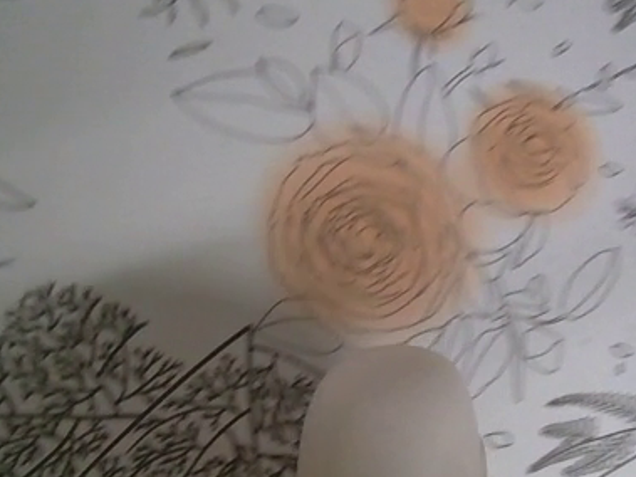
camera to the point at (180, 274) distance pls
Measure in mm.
118 mm.

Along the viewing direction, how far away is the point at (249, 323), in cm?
11.8 cm.

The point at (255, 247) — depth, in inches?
4.8 in.

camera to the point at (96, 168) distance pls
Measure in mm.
120 mm.

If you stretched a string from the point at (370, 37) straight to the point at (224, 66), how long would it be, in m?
0.031 m.

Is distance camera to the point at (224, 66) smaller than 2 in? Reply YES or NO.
NO.

